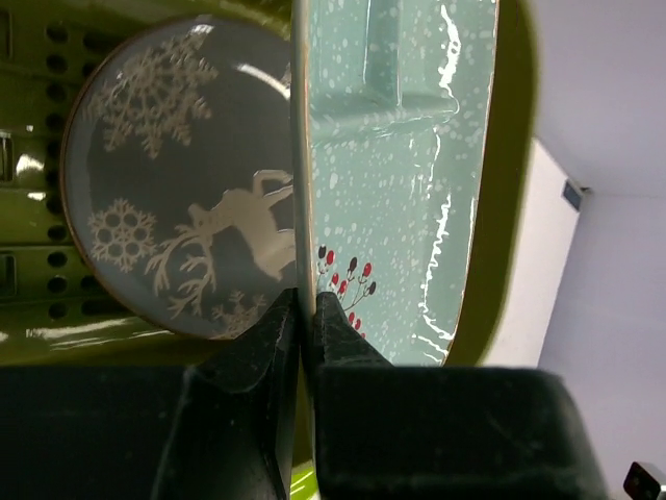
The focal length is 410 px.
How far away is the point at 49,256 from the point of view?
24.2 centimetres

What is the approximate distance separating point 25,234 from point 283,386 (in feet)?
0.73

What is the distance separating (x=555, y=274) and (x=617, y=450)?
338mm

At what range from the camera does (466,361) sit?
0.29 m

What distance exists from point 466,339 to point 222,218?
0.20m

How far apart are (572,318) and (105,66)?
0.92 metres

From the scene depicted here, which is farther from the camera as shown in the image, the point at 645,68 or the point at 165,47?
the point at 645,68

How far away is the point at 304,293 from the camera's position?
0.12m

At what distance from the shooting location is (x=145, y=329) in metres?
0.28

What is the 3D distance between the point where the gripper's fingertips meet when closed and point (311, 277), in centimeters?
3.4

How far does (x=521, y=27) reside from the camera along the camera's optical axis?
257 millimetres

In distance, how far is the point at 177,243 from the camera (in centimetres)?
26.8

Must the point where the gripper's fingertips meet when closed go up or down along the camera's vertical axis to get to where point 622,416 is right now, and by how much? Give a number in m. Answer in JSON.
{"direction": "down", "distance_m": 0.285}

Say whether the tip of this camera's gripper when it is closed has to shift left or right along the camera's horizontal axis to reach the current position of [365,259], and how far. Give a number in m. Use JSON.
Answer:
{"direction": "right", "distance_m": 0.024}

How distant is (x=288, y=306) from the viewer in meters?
0.12

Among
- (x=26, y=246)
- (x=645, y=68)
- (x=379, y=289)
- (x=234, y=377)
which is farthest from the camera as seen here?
(x=645, y=68)

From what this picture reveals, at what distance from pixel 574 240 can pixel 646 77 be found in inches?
18.55

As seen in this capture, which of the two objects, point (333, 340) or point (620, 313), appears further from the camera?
point (620, 313)

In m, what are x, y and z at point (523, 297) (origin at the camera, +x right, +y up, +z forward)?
(0.356, -0.078, 0.728)

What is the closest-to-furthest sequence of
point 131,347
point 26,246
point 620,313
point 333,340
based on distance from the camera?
point 333,340 → point 26,246 → point 131,347 → point 620,313

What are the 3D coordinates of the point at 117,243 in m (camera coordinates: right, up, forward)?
(-0.128, 0.007, 0.250)

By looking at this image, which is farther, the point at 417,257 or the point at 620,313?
the point at 620,313

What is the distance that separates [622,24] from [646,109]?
6.97 inches

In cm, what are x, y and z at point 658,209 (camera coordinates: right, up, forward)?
(65.2, 8.6, 79.1)

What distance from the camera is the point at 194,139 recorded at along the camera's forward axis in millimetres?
267

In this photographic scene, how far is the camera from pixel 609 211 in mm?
850

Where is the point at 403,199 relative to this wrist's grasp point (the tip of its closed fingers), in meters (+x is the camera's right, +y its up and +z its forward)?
(0.044, 0.043, 0.050)
